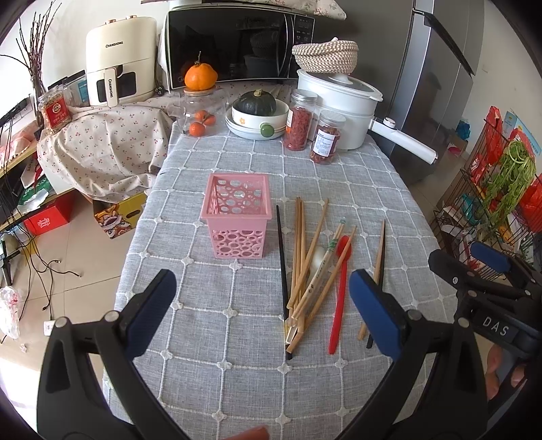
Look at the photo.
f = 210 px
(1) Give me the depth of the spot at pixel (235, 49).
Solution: 17.8 in.
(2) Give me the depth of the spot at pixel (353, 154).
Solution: 19.9 in.
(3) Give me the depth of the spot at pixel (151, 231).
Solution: 12.2 in.
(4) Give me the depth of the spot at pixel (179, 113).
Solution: 17.5 in.
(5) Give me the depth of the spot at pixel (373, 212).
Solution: 14.8 in.
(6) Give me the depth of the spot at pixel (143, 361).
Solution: 6.9 in.
